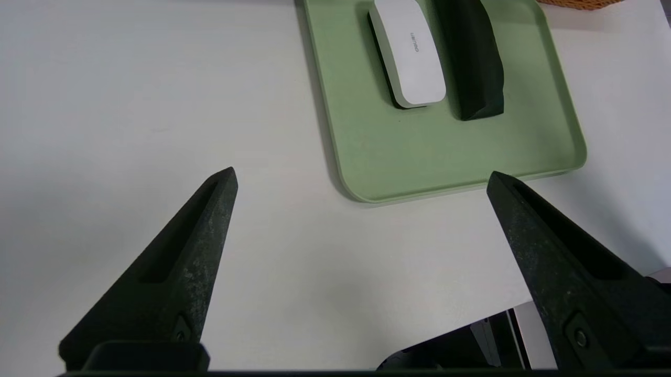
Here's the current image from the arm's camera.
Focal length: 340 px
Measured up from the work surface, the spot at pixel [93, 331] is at 22.0 centimeters.
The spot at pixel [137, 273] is 21.1 centimeters above the work surface.
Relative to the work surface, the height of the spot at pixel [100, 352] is 22.7 centimeters.
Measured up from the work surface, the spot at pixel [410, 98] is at 2.6 centimeters.
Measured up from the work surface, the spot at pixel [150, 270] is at 21.0 centimeters.
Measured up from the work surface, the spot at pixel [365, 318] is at 0.0 centimeters.
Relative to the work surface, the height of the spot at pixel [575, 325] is 24.1 centimeters.
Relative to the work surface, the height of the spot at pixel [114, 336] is 22.2 centimeters.
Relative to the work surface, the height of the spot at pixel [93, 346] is 22.3 centimeters.
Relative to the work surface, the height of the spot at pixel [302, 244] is 0.0 centimeters.
